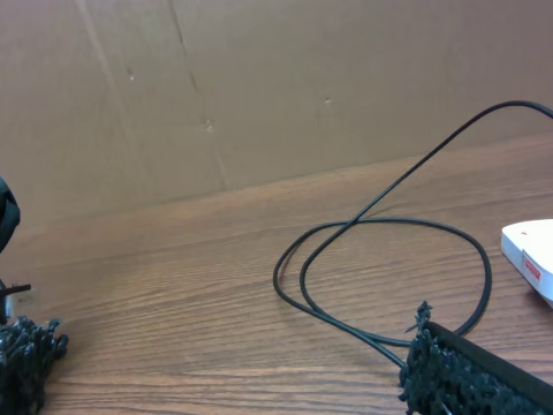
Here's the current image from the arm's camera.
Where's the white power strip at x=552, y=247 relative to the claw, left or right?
right
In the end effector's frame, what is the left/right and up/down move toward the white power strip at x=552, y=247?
right 24.8 centimetres and down 7.8 centimetres
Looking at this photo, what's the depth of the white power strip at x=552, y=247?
28.9 centimetres
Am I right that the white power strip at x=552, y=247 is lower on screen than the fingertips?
no
